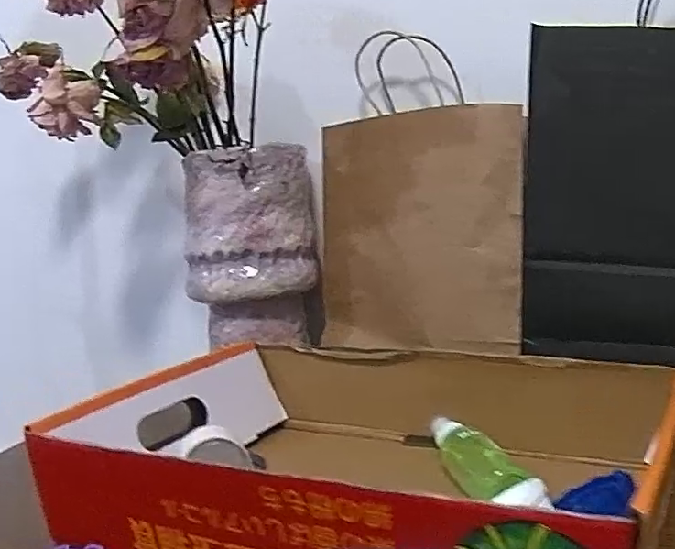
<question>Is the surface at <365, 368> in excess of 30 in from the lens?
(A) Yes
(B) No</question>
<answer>(B)</answer>
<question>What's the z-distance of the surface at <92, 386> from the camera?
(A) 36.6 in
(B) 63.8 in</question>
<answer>(A)</answer>
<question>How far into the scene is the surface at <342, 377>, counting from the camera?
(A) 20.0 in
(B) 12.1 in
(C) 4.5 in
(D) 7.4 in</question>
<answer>(A)</answer>
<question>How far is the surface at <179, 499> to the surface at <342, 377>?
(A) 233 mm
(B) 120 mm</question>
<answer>(A)</answer>
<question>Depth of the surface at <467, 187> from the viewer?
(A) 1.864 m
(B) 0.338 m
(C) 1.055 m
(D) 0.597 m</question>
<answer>(D)</answer>
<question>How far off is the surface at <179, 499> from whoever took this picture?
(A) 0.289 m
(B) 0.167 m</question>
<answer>(A)</answer>
